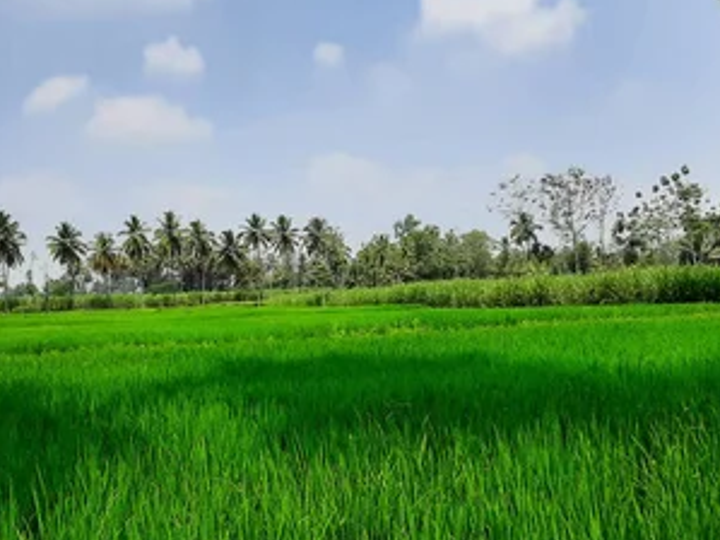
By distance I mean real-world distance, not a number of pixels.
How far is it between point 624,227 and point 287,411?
71014 millimetres

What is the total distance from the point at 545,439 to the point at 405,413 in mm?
1001

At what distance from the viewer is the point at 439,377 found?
4584 millimetres

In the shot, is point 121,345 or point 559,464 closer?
point 559,464

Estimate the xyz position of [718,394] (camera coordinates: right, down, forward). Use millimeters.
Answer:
(1991, 696, 3575)

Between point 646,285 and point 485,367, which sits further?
point 646,285

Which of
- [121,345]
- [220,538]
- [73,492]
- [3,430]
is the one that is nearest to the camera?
[220,538]

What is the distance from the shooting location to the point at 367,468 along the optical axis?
226 cm

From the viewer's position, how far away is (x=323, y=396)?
3894 millimetres

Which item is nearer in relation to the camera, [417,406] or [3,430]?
[3,430]

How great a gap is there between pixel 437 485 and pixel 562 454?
602mm

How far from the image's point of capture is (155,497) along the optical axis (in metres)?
1.93

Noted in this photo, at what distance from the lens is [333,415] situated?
329 centimetres

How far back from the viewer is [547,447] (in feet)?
7.94

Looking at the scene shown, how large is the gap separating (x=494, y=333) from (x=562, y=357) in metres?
4.53

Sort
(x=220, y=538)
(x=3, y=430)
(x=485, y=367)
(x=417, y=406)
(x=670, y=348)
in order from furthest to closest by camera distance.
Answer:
(x=670, y=348), (x=485, y=367), (x=417, y=406), (x=3, y=430), (x=220, y=538)

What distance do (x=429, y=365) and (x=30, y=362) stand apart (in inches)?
208

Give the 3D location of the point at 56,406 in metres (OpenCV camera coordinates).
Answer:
(-1.86, 0.84, 3.75)

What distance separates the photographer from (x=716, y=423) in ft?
9.18

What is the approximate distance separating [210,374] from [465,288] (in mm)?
28575

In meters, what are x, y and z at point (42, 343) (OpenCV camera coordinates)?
(-6.81, 1.58, 13.15)

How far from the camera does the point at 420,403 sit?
11.9 feet

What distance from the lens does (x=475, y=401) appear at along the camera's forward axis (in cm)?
354
